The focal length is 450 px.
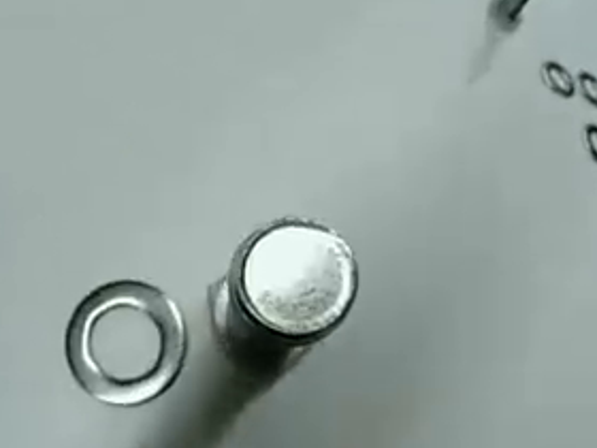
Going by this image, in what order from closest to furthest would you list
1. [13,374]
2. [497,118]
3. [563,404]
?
1. [13,374]
2. [563,404]
3. [497,118]

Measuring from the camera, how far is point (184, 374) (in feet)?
0.392

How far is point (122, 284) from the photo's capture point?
12.4 centimetres

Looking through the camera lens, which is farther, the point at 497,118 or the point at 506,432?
the point at 497,118

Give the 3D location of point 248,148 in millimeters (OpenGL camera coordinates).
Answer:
(-15, 24, -142)

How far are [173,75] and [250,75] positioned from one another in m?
0.026

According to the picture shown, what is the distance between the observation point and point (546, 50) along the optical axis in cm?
18.3

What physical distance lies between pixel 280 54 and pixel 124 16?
62mm

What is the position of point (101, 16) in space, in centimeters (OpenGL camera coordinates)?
(-7.2, 8.5, -15.2)

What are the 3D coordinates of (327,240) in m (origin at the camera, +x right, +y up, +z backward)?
(0.004, -0.002, -0.066)

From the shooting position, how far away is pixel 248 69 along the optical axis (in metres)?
0.151

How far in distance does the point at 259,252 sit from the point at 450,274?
9.4 cm

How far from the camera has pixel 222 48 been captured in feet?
0.501

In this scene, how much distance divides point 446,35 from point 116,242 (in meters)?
0.152

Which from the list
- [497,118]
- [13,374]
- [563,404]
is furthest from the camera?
[497,118]

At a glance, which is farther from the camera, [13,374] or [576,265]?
[576,265]

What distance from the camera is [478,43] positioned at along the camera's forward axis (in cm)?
17.4

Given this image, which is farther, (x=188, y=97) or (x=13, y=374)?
(x=188, y=97)

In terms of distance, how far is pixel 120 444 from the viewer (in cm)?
11.0

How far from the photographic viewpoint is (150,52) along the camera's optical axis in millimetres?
149

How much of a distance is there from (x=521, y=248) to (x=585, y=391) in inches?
2.38

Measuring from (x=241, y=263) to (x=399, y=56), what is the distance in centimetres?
13.0

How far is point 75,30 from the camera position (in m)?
0.148
